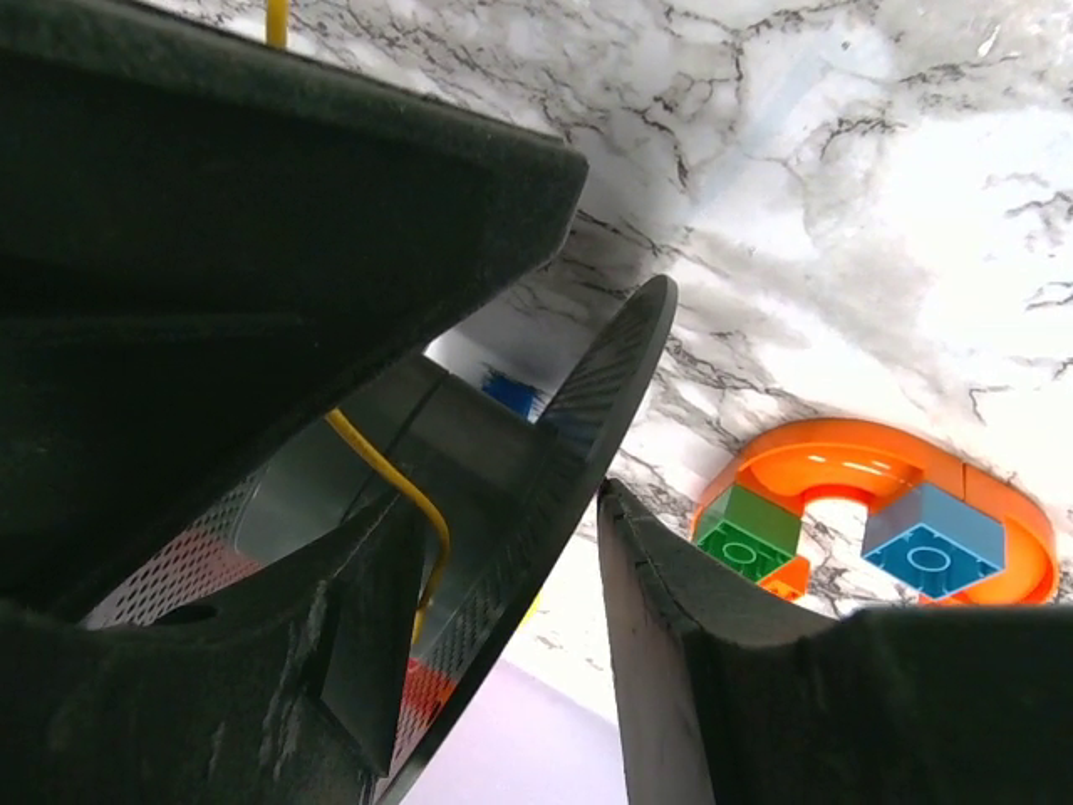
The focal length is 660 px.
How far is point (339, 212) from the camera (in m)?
0.064
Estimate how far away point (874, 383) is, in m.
0.230
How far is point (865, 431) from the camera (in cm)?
24.0
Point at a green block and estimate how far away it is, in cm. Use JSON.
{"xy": [746, 532], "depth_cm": 25.4}
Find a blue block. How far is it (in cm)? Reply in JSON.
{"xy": [941, 545], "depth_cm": 22.3}
